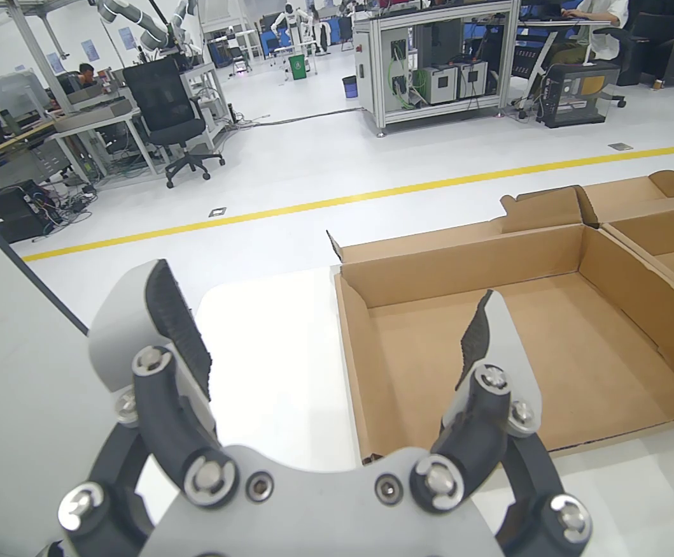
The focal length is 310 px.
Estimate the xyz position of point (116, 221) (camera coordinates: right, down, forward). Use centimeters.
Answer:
(-198.5, -51.3, 259.9)

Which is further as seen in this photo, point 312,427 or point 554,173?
point 554,173

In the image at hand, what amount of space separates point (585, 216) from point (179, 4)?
5.318 metres

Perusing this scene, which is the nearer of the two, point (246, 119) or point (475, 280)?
point (475, 280)

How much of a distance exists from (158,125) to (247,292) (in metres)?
3.187

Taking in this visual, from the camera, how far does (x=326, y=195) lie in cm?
229.2

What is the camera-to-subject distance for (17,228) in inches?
102.47

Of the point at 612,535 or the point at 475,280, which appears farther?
the point at 475,280

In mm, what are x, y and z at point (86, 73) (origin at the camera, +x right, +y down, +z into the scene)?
(-3101, -2536, 3392)

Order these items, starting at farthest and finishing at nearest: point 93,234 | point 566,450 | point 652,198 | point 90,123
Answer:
point 90,123 > point 93,234 > point 652,198 > point 566,450

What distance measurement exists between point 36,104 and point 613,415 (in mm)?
5022

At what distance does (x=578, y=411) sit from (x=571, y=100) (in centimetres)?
335.3

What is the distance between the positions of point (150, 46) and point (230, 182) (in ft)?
5.956

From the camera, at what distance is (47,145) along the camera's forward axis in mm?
3073

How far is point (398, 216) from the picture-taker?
6.386ft

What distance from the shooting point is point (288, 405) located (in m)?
0.331

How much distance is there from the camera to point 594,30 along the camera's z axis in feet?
8.148

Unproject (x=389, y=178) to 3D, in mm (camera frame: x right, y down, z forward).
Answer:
(402, -770, 2348)

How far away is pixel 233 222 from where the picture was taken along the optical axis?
7.251 feet

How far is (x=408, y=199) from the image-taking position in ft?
6.785

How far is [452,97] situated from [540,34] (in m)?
1.077

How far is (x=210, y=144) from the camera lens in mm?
3343

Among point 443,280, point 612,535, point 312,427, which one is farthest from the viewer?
point 443,280
